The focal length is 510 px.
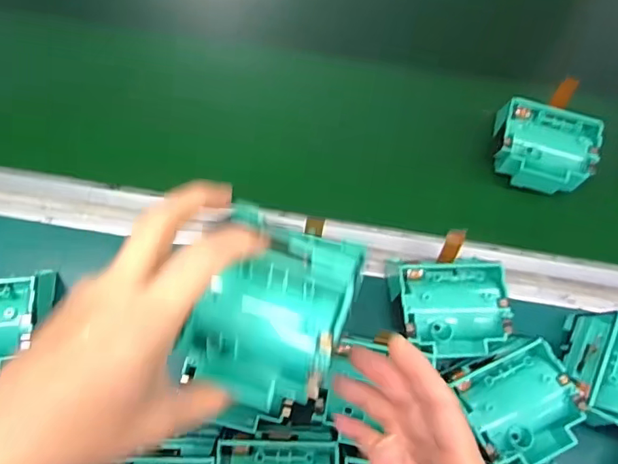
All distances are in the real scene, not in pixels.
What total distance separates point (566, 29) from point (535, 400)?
1.875ft

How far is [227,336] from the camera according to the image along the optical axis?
0.23 meters

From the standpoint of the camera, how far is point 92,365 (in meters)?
0.18

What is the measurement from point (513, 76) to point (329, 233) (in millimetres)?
498

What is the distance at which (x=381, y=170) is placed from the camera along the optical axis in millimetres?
889

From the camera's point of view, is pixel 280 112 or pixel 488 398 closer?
pixel 488 398

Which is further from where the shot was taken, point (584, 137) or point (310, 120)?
point (310, 120)

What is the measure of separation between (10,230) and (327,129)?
0.59 meters

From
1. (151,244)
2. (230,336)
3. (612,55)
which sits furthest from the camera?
(612,55)

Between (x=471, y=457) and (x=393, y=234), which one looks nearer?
(x=471, y=457)

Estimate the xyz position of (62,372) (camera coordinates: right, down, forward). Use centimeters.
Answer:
(-8.9, 5.1, 17.9)

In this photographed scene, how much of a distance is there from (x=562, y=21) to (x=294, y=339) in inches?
26.46

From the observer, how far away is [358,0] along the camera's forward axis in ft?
2.61

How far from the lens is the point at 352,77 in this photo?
2.786 feet

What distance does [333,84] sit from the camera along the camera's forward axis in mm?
860

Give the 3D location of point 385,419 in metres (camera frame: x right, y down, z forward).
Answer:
(0.039, 0.097, 0.264)

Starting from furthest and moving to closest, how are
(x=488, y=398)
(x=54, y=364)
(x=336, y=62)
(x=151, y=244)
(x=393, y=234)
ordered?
(x=336, y=62) → (x=393, y=234) → (x=488, y=398) → (x=151, y=244) → (x=54, y=364)

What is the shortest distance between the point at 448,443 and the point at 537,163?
263 millimetres

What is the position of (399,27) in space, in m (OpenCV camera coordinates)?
(0.136, -0.311, 0.801)

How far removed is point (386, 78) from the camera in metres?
0.84

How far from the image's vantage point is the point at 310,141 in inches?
35.27

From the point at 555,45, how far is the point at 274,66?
417 millimetres

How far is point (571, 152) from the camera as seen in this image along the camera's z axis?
1.353 ft
